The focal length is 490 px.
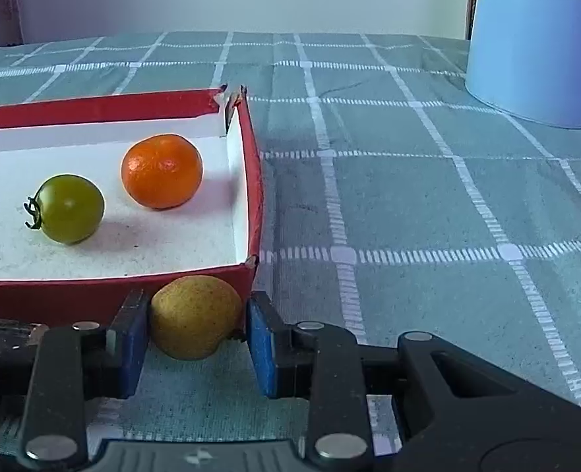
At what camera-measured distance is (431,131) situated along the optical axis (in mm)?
365

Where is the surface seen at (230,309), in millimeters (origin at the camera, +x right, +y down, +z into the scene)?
(-16, 20, 135)

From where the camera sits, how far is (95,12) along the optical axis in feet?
3.721

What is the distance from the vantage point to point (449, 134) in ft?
1.192

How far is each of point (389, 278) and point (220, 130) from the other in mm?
171

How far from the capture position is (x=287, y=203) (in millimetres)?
274

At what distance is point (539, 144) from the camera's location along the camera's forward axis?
0.359 m

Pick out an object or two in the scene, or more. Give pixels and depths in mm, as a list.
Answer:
- checked green tablecloth [467, 207]: 276 mm
- small yellow-brown fruit [194, 316]: 128 mm
- orange [161, 171]: 248 mm

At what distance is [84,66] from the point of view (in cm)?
47.2

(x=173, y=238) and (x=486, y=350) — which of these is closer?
(x=486, y=350)

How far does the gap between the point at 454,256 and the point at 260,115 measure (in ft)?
0.662

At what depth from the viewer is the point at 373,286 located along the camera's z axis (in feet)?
0.724

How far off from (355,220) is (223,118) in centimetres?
12.8

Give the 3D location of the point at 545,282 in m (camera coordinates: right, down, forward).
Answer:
(0.129, 0.026, 0.223)

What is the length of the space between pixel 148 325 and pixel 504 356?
0.466 feet

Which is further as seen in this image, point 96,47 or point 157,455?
point 96,47

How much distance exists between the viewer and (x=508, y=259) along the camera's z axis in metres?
0.238

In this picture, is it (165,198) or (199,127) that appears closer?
(165,198)
